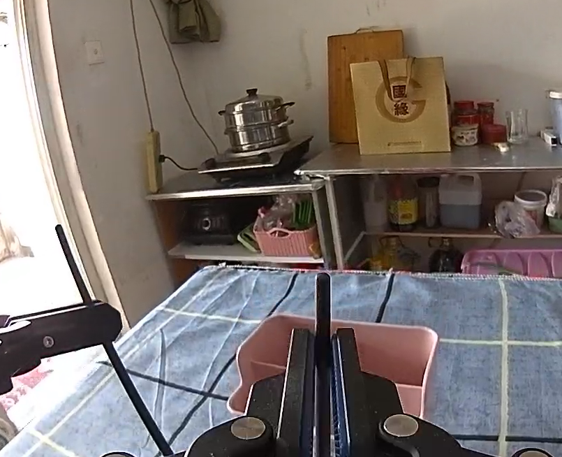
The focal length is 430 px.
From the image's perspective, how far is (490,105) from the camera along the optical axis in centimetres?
140.4

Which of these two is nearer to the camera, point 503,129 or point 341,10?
point 503,129

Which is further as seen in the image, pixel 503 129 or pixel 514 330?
pixel 503 129

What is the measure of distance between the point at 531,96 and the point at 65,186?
1.716 meters

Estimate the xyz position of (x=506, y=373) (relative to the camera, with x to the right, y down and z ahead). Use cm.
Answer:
(24.4, 15.9, 40.5)

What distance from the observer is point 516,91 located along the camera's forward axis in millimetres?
1352

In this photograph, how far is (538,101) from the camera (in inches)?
52.09

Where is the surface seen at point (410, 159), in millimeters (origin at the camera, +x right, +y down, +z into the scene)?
(403, -216, 1290)

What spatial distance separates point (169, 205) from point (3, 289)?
2.169 m

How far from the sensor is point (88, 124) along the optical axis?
4.538 feet

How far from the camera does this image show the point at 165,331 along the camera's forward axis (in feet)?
2.062

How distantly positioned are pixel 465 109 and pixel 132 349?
1363 millimetres

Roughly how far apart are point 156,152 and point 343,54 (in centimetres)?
82.0

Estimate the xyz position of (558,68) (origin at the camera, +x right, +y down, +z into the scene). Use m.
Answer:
(0.993, -0.591, 1.248)

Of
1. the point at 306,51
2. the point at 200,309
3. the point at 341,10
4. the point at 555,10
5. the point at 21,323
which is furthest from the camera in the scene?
the point at 306,51

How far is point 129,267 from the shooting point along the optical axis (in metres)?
1.577

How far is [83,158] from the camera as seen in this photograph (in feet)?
4.523

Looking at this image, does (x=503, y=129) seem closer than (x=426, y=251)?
Yes

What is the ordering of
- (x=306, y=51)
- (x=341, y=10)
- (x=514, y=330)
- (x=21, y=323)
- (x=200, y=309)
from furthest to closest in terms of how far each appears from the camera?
(x=306, y=51), (x=341, y=10), (x=200, y=309), (x=514, y=330), (x=21, y=323)

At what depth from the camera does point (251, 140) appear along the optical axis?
1535 millimetres

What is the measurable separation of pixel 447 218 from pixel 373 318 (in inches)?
43.11

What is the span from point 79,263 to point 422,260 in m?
1.339

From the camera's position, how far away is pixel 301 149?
1.599 metres
